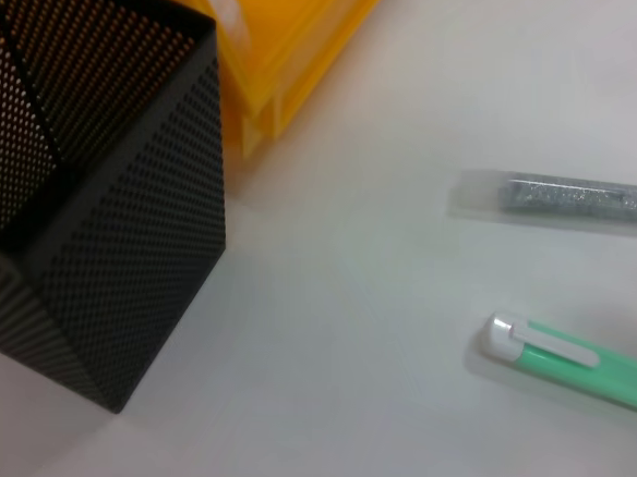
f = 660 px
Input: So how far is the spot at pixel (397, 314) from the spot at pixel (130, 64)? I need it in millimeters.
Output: Somewhere around 129 mm.
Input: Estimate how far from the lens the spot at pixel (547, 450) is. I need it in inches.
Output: Roughly 9.0 in.
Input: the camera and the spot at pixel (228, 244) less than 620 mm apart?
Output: yes
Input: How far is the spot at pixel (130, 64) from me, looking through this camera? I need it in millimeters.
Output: I'd say 179 mm.
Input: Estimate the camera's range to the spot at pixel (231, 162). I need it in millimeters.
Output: Approximately 271 mm.
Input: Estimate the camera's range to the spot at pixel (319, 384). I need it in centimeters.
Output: 23.1 cm.
